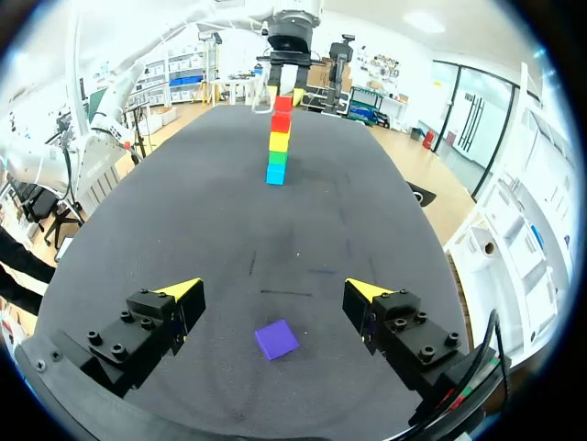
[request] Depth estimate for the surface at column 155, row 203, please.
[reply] 11.3 inches
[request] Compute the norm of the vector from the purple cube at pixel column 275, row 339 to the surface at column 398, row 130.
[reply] 206.0 inches
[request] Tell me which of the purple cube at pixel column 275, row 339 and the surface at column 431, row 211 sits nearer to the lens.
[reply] the purple cube at pixel column 275, row 339
